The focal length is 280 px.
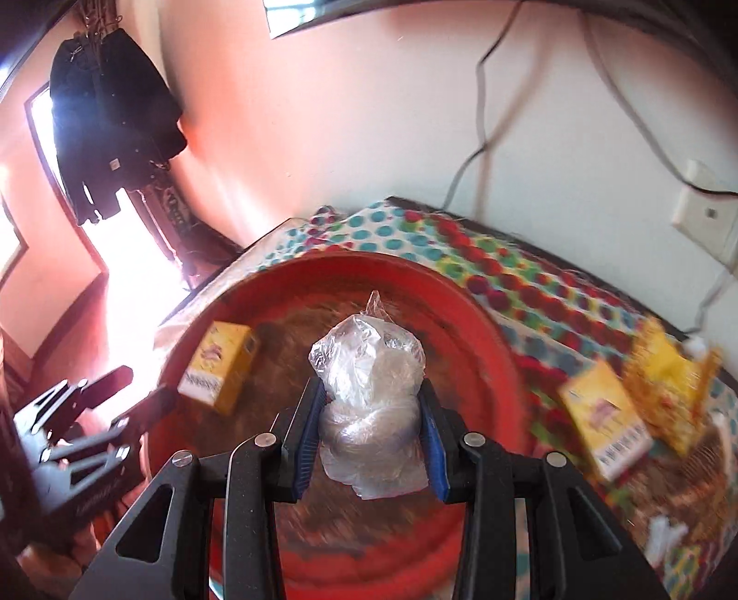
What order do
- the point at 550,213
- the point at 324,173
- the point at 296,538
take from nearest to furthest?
the point at 296,538, the point at 550,213, the point at 324,173

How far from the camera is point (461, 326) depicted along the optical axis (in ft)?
0.816

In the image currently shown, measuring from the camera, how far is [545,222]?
0.981 feet

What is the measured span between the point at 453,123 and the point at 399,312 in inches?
10.10

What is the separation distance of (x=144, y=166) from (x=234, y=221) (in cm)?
52.7

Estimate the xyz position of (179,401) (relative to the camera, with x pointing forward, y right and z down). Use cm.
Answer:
(23.8, -19.7, 9.2)

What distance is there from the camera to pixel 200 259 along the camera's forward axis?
50.67 inches

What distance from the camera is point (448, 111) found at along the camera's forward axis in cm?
28.7

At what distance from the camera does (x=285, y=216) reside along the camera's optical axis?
78.6 centimetres

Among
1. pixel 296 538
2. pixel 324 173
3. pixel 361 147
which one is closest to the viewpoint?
pixel 296 538

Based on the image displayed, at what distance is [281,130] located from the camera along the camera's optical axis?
1.726 ft

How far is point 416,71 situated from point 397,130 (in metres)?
0.103

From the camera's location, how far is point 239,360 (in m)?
0.245

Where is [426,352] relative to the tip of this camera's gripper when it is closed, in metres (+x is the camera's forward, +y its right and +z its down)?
(0.122, 0.052, -0.002)

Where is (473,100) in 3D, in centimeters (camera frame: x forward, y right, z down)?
(25.3, 12.8, -25.6)

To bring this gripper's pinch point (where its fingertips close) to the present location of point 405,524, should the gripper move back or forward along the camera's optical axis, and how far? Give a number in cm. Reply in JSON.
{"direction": "forward", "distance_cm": 3.1}

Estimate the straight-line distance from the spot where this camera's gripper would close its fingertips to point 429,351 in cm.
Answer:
13.4

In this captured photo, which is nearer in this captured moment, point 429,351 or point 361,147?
point 429,351

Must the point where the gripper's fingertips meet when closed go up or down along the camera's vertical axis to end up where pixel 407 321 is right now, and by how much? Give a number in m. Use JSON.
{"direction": "up", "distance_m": 0.029}

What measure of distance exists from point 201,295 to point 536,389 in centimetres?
66.7

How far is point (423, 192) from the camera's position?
411mm

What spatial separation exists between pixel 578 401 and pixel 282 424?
208 mm

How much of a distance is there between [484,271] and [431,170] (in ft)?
0.586

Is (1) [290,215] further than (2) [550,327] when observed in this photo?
Yes

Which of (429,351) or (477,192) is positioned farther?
(477,192)

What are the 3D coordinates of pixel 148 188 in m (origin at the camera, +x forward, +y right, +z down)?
(0.889, -0.973, -0.559)

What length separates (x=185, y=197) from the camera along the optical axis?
5.605ft
